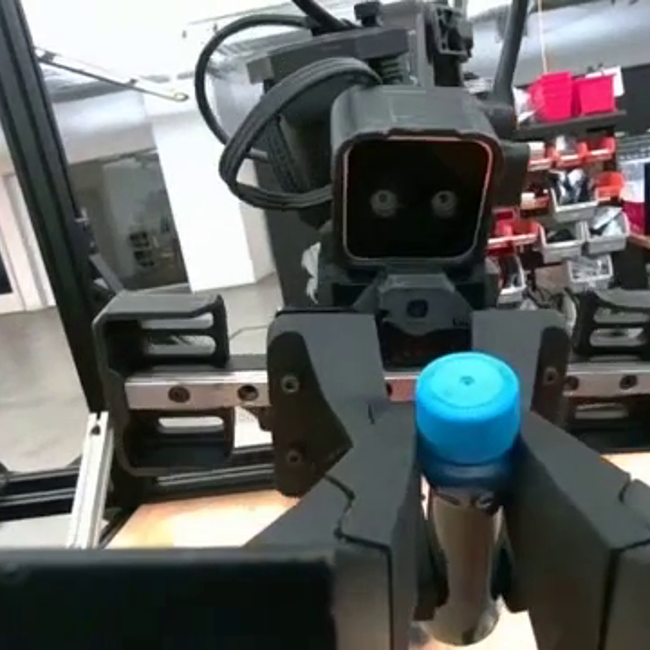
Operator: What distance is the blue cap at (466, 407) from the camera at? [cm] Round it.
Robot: about 9 centimetres
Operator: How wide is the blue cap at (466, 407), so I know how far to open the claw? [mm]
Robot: about 15 millimetres
